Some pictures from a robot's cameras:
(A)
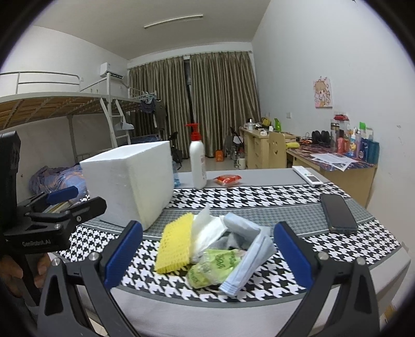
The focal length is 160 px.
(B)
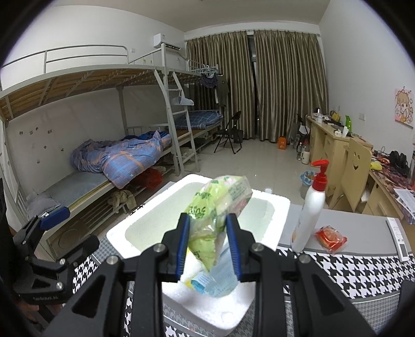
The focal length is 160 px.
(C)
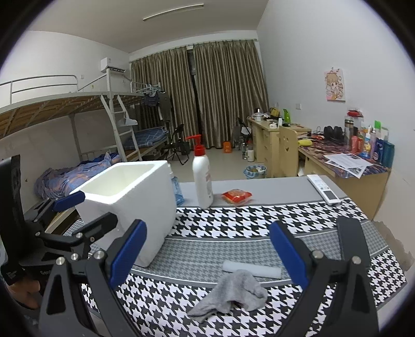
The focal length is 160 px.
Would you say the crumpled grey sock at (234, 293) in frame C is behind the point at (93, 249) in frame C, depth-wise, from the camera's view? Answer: No.
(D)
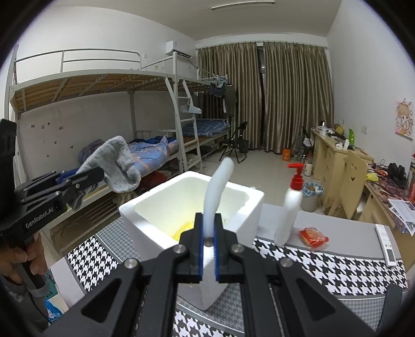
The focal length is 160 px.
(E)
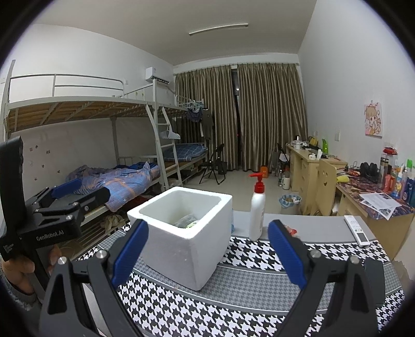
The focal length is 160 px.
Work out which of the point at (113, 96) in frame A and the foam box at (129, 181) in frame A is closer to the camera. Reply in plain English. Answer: That's the foam box at (129, 181) in frame A.
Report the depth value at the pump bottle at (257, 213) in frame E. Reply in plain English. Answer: It's about 1.3 ft away.
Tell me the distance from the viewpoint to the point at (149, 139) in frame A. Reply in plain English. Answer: About 11.6 ft from the camera.
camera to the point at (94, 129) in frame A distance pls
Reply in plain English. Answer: The depth is 8.2 ft.
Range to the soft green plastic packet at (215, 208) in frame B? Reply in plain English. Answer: It's roughly 0.4 ft from the lens.
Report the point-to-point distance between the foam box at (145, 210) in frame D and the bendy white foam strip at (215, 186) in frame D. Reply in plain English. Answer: I'd say 0.5 ft.
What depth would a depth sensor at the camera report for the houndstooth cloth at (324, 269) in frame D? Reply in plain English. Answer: Maybe 0.8 ft.
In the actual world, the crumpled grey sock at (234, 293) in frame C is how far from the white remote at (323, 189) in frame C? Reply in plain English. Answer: It comes to 1.4 ft.
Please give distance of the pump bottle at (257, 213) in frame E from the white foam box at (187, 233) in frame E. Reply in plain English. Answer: My estimate is 0.8 ft.
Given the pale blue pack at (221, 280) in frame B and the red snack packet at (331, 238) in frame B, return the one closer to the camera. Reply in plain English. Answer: The pale blue pack, I think.
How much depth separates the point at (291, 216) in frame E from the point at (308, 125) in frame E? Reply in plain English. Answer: It's 7.9 ft deeper.
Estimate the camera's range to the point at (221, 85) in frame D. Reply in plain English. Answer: Approximately 8.6 ft.
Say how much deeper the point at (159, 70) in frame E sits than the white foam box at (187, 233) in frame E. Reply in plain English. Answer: Around 9.8 ft, I think.
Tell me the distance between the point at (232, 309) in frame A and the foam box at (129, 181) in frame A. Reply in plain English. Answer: About 0.9 ft.
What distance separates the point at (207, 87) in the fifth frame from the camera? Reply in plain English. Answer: Approximately 11.9 ft.
